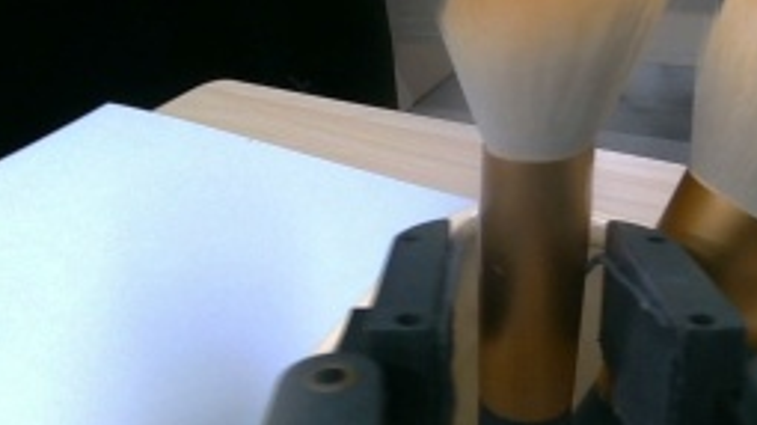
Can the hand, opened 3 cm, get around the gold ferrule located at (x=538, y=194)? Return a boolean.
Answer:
true
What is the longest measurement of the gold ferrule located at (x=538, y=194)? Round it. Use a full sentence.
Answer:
A ruler laid along the gold ferrule located at (x=538, y=194) would read about 4 cm.
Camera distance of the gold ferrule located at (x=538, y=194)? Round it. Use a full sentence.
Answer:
Measured from the camera, the gold ferrule located at (x=538, y=194) is 9 cm away.
